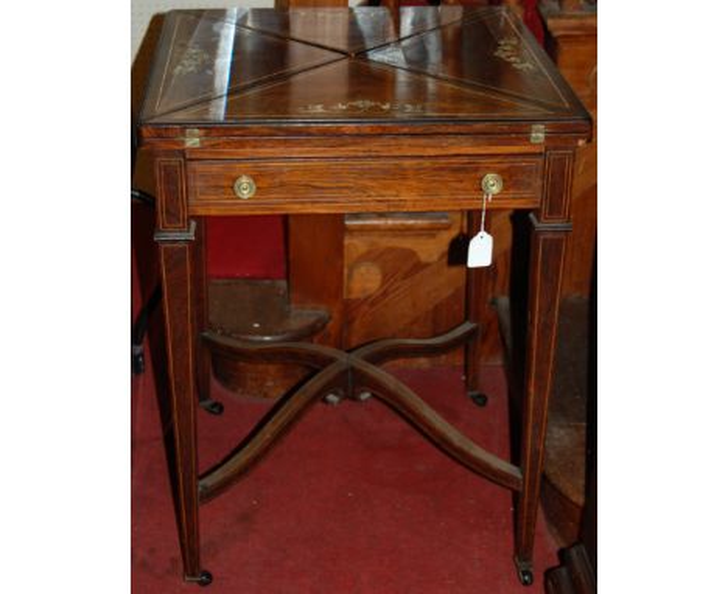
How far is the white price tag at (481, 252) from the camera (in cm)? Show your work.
Endpoints: (479, 231), (479, 268)
True size ≈ 5.4 cm
Size in the image = 268 - 231 = 37 px
Focal length ≈ 1120 px
Depth = focal length * true size / size in the image = 1120 * 5.4 / 37 = 163.5 cm
